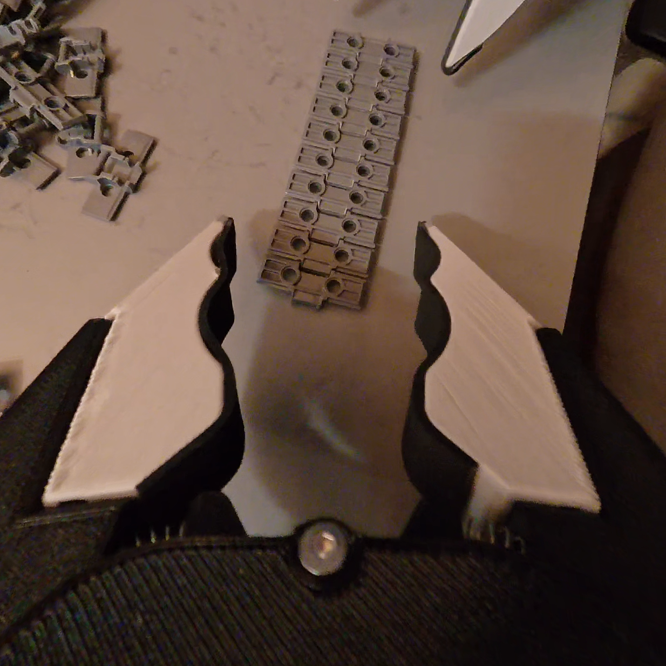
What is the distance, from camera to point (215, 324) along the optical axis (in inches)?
3.85

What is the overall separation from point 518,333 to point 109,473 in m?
0.08

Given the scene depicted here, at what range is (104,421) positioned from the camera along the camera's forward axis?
0.243 feet

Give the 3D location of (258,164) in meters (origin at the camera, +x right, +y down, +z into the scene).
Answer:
(-0.030, -0.069, 0.167)

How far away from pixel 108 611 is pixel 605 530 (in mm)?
61

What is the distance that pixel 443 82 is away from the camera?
18.0 centimetres

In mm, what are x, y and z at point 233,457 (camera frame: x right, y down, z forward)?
(-17, 20, 77)

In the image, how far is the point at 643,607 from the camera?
5.6 centimetres

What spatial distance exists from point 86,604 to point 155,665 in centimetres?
1.1

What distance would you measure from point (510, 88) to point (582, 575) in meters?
0.19

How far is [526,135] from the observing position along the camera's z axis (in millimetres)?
179

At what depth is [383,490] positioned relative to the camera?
151 mm

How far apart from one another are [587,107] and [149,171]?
0.19 metres

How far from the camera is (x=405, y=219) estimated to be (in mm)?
168

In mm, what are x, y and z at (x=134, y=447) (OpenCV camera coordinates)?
(-31, 17, 71)

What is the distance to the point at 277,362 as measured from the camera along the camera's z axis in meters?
0.15

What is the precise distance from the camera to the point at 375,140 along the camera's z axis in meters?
0.17
